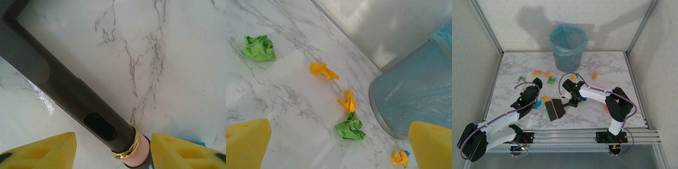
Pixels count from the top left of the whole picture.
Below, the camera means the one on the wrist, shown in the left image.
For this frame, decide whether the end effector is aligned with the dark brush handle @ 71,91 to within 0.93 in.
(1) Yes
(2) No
2
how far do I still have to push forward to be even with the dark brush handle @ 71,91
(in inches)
0.2 in
